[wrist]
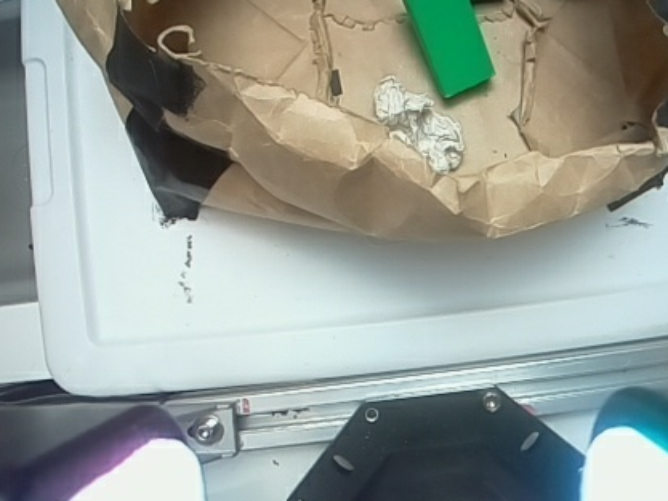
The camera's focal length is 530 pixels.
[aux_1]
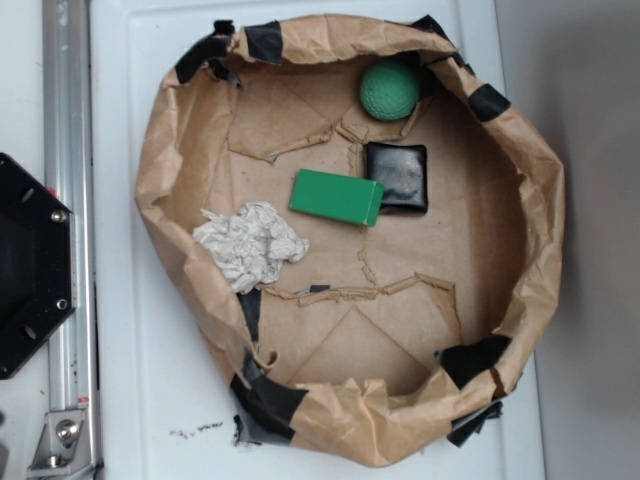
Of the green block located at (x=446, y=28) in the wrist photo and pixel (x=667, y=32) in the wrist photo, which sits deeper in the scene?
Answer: green block located at (x=446, y=28) in the wrist photo
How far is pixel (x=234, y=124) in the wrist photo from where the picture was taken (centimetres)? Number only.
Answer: 19.0
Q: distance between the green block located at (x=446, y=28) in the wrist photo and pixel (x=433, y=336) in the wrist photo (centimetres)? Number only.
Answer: 15.7
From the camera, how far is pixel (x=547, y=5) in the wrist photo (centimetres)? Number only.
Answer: 27.4
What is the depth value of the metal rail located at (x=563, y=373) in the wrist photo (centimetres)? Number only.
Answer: 26.7
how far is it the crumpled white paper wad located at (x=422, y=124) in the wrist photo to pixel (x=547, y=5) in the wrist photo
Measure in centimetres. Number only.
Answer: 10.0
